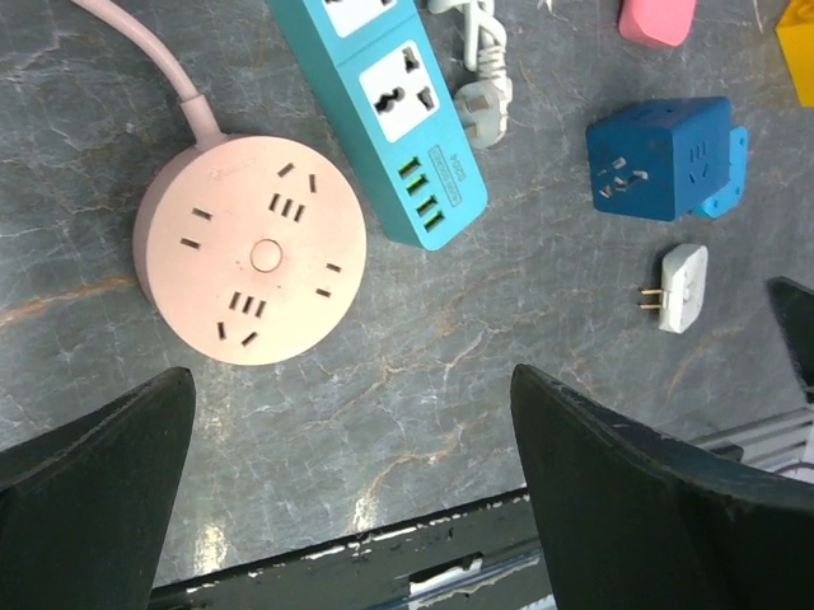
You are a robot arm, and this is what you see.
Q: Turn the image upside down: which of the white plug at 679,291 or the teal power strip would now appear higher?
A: the white plug
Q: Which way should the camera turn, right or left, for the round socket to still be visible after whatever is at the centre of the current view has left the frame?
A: left
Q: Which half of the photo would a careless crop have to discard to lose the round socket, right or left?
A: left
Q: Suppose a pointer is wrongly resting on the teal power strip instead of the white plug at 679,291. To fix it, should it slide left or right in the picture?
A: right
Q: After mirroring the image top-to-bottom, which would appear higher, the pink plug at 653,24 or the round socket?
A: the round socket
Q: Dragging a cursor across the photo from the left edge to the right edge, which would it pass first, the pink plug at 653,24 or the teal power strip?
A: the teal power strip
